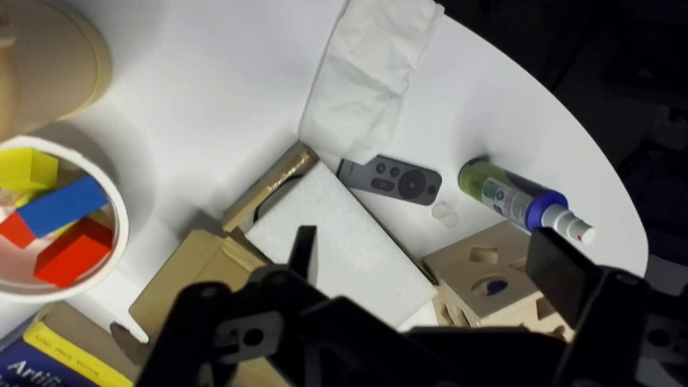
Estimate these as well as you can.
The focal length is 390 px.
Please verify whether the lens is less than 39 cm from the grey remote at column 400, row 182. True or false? false
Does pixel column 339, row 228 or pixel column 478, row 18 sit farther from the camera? pixel column 478, row 18
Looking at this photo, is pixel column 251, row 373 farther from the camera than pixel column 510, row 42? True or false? false
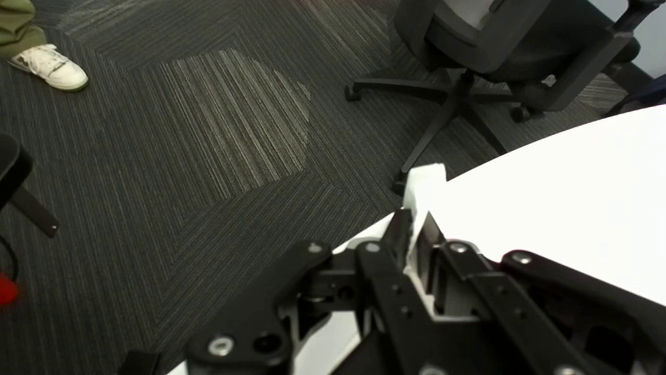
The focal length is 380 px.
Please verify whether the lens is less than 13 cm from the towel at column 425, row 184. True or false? false
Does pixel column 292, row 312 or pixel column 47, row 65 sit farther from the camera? pixel column 47, row 65
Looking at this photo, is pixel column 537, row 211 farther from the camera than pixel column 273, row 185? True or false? false
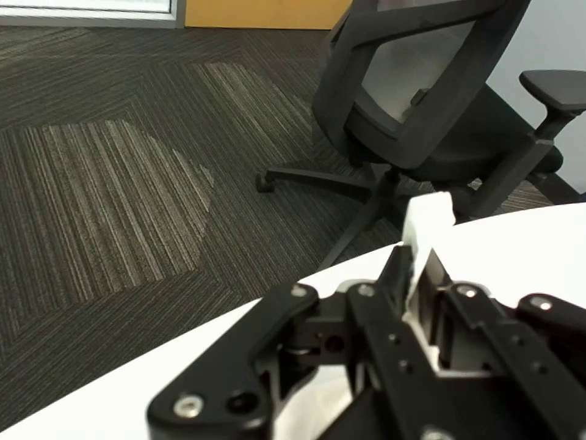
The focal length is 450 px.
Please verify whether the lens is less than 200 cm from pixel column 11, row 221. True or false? true
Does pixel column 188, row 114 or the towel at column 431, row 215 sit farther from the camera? pixel column 188, row 114
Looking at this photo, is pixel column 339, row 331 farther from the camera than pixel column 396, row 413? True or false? true
